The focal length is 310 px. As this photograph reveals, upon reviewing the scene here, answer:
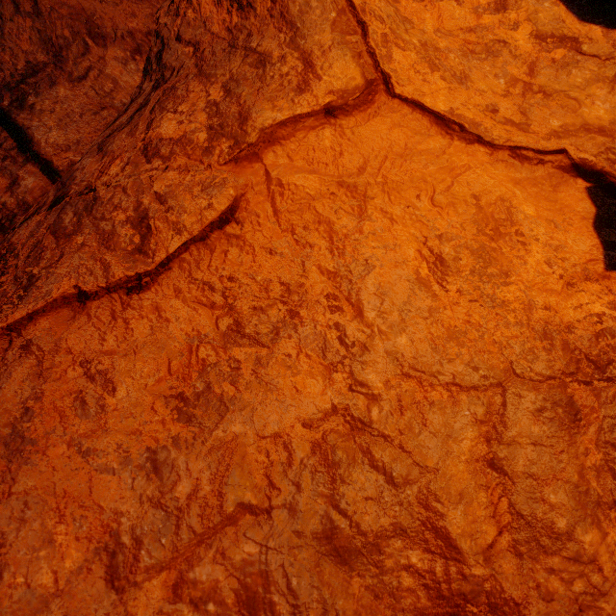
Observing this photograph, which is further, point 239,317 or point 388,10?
point 388,10

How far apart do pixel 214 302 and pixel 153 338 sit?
0.20m

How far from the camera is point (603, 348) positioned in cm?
90

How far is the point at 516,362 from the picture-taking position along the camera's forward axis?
858 millimetres

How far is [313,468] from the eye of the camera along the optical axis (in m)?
0.81

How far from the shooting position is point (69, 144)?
1.35 metres

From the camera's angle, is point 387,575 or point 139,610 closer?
point 139,610

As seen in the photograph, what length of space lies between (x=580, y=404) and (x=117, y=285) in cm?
140

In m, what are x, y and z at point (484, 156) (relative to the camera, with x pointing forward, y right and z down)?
(1.04, 0.59, -0.51)

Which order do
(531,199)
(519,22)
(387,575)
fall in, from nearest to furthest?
(387,575)
(531,199)
(519,22)

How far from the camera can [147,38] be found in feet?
4.98

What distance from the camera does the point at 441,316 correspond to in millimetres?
908

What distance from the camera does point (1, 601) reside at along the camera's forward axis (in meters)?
0.66

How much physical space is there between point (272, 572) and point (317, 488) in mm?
210

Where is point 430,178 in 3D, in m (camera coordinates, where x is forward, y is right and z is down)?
(1.02, 0.41, -0.43)

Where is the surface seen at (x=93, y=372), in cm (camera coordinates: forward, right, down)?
(86, -60, 18)

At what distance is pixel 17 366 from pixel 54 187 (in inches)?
30.9

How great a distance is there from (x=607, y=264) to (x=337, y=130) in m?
0.97

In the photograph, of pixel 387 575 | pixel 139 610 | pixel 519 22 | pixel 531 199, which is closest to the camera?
pixel 139 610

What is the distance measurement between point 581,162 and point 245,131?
1.16 meters

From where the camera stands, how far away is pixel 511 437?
2.69 feet

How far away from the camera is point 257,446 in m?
0.83

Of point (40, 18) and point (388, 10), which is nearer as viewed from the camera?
point (388, 10)
